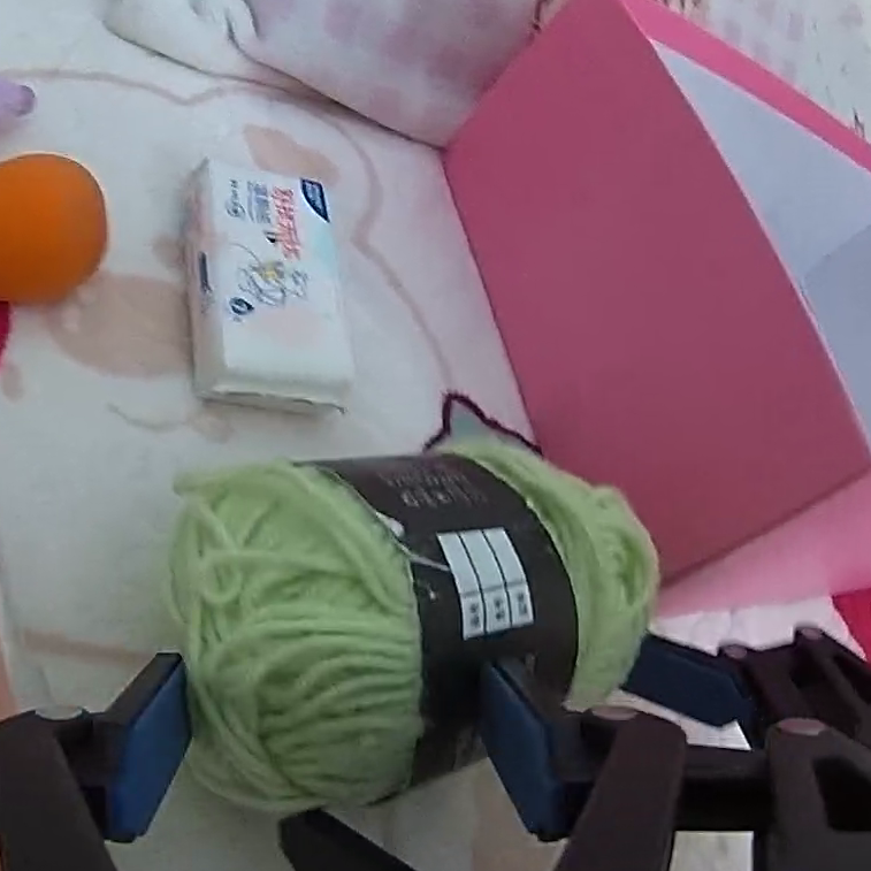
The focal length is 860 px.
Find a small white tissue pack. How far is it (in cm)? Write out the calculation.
Pixel: (270, 293)
Endpoints: (186, 290), (340, 281)
Size in pixels = sqrt((340 - 186)**2 + (290 - 281)**2) = 154 px
Actual size ~ 4.7 cm
Depth = focal length * actual size / size in pixels = 860 * 4.7 / 154 = 26.2 cm
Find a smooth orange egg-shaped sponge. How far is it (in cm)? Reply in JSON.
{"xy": [17, 242], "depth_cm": 20.7}
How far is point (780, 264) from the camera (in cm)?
20.1
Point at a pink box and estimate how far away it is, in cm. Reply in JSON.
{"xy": [656, 316], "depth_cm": 24.3}
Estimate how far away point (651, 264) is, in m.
0.243
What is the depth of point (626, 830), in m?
0.074
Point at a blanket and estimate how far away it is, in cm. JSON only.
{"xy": [115, 363], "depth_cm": 23.1}
